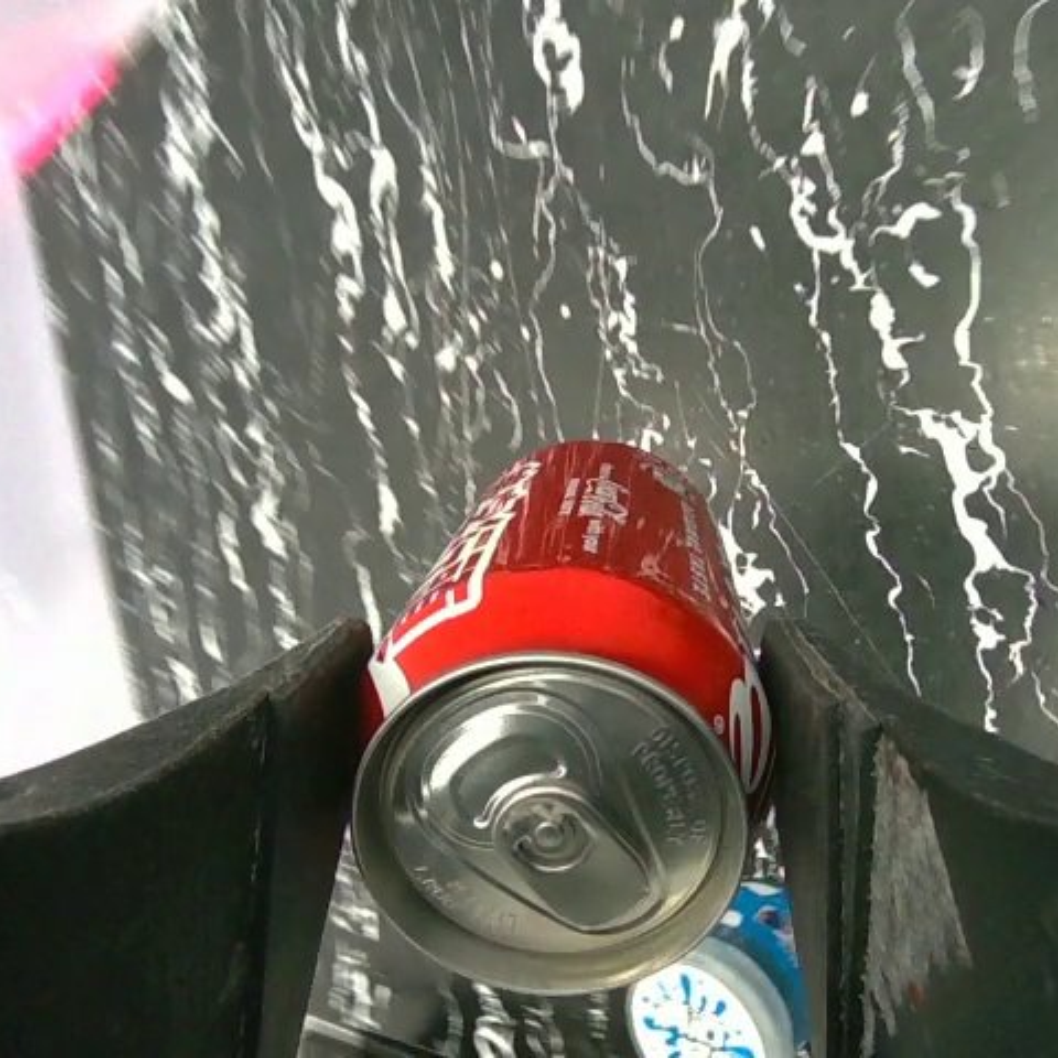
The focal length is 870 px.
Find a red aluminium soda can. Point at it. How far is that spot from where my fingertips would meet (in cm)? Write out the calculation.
Where the fingertips would meet: pixel (571, 635), depth ≈ 14.9 cm
Red aluminium soda can: pixel (569, 754), depth ≈ 11.3 cm
Forward = object depth − fingertip depth = 11.3 − 14.9 = -3.6 cm
Right of the fingertips ≈ 0.2 cm
Down from the fingertips ≈ 1.2 cm
Straight-line distance = √(forward² + right² + down²) = √((-3.6)² + 0.2² + 1.2²) = 3.8 cm
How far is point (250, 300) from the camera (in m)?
0.552
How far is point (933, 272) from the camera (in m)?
0.307
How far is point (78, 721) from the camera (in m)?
0.722
